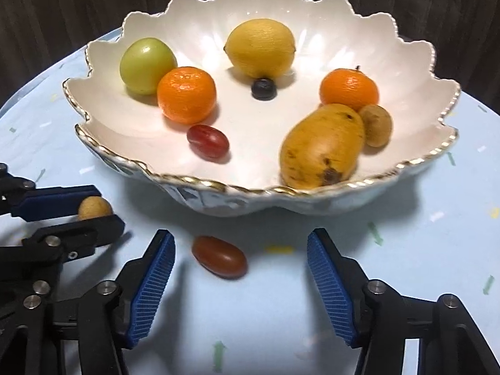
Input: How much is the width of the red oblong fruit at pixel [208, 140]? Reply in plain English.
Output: I'd put it at 1.9 cm.
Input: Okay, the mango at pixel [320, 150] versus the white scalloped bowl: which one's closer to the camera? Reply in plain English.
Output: The mango, by the look of it.
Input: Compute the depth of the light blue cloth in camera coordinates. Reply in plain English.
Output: That's 13.8 cm.
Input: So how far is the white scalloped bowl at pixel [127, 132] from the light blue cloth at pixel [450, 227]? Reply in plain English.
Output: 23.3 cm or so.
